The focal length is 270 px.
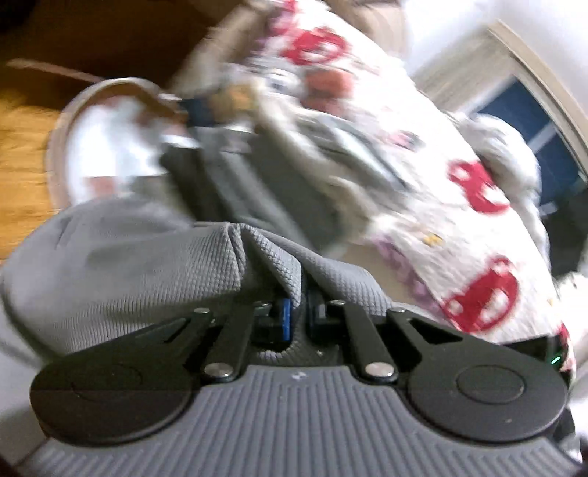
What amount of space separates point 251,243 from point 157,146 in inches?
14.44

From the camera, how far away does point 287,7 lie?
638 millimetres

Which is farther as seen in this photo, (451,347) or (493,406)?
(451,347)

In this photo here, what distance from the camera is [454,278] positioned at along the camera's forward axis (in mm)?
646

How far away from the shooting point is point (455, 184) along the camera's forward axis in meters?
0.668

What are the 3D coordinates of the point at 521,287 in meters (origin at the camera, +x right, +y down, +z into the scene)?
(0.655, 0.160, 0.597)

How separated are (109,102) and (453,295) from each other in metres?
0.884

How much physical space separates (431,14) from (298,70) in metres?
1.601

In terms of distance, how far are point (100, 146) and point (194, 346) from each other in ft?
1.311

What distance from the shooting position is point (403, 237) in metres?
0.678

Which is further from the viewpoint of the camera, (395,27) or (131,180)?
(395,27)

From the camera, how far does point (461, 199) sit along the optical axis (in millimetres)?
662

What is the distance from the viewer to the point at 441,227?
2.166 feet

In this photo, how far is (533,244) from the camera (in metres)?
0.609

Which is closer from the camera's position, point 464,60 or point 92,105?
point 92,105

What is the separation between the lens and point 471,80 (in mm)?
2109

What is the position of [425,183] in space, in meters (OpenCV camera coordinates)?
(0.341, -0.132, 0.675)
